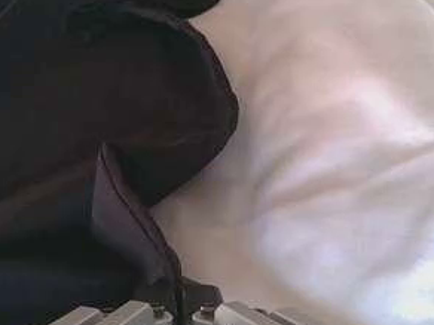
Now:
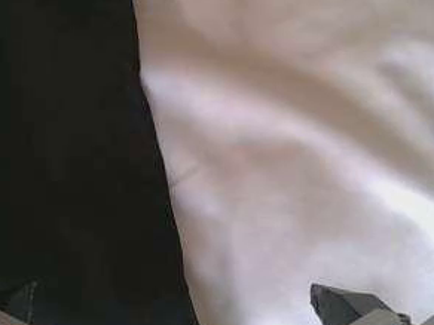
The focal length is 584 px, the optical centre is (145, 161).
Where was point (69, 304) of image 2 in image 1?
out of view
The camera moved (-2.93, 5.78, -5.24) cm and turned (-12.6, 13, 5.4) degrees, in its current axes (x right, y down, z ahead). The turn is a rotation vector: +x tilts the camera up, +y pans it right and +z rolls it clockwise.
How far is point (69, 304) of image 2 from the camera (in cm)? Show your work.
Match in image 1: out of view, so can't triangulate
Estimated depth ≈ 26.3 cm
